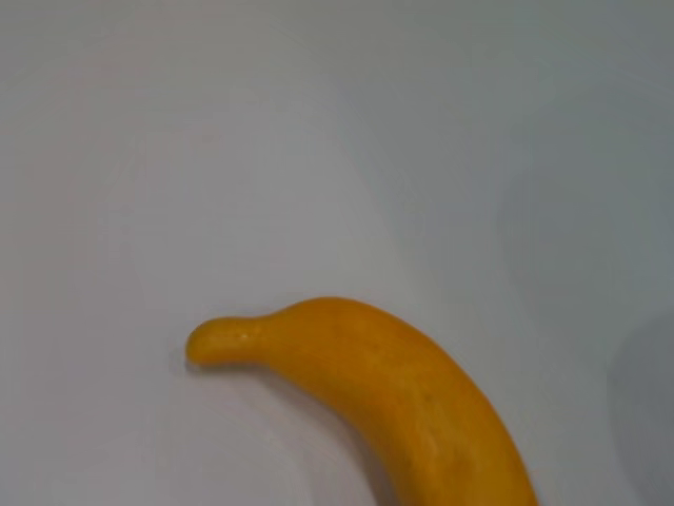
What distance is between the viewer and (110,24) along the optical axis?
1.036 feet

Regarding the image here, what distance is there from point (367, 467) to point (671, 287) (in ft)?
0.503

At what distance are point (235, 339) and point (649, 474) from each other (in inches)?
5.59

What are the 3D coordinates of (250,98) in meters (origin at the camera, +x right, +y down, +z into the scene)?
(-0.038, -0.074, 0.303)

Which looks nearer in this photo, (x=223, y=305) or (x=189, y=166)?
(x=223, y=305)

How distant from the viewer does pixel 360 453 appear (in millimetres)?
201

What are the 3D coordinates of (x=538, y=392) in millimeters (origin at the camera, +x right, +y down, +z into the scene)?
(72, 47, 223)

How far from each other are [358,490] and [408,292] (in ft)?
0.253

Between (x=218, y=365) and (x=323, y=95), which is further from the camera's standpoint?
(x=323, y=95)

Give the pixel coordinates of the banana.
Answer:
(391, 401)

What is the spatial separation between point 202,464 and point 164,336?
4.6cm

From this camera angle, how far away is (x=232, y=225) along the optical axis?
0.252m

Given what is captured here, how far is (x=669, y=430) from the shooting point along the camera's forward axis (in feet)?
0.734

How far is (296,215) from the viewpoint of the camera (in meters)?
0.261

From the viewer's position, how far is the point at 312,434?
0.203 meters

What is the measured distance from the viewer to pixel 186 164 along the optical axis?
0.884 feet

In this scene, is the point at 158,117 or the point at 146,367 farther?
the point at 158,117

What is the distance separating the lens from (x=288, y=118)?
11.74 inches
